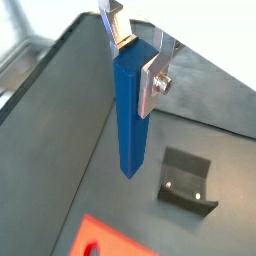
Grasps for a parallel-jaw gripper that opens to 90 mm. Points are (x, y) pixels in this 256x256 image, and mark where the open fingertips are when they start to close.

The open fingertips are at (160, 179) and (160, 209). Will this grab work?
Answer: No

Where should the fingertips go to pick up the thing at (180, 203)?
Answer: [[181, 213], [186, 192]]

